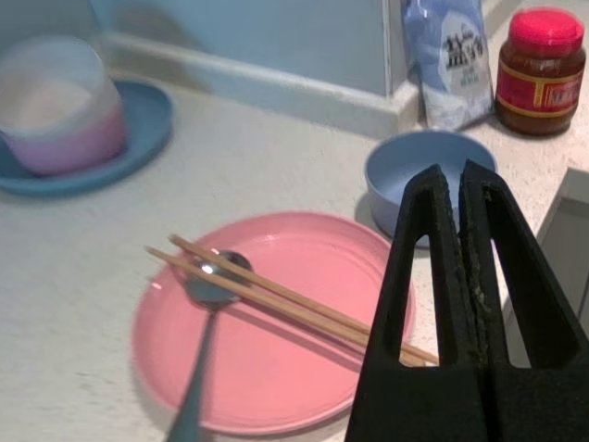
How far does the spot at (47, 270) sit from the spot at (156, 375) (cm)?
That's roughly 17.6 cm.

For the log: distance between the spot at (269, 362) and the spot at (281, 116) (cm)?
Around 32.5 cm, point to point.

Find the distance between the spot at (156, 375) and the camera. Use cm.
That's 43.2 cm.

Find the distance between the spot at (135, 375) and the camera. Use cm.
Close to 45.5 cm.

what depth is the spot at (269, 362) at
Use cm.
Somewhere near 43.4 cm.

How far off is the spot at (236, 158) from whoever took this picture (cm)?
I'd estimate 63.2 cm.

The spot at (22, 245) — depth (cm)?
Close to 57.7 cm.

